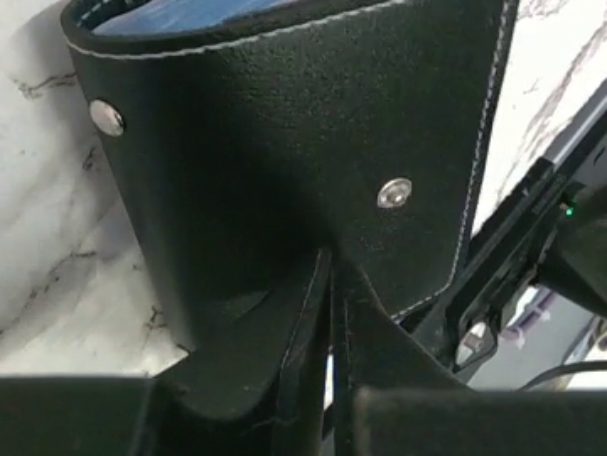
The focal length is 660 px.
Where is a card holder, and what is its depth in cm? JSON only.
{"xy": [285, 110], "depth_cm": 11.7}
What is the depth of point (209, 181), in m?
0.120
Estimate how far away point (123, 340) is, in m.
0.157
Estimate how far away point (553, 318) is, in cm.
51.6
